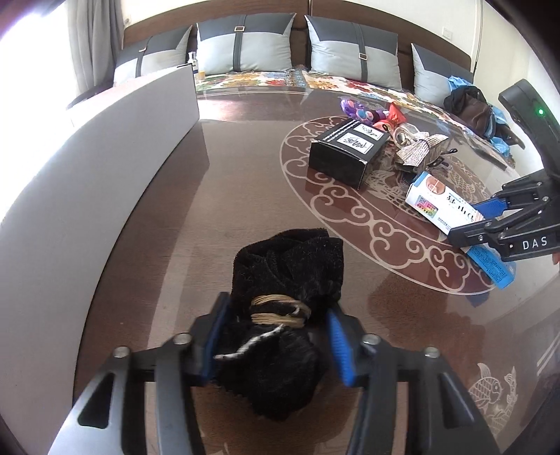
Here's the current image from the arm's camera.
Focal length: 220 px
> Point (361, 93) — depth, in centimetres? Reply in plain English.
The camera sees point (361, 93) at a depth of 68.1 centimetres.
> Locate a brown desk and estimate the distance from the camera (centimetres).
(224, 210), 17.5 centimetres
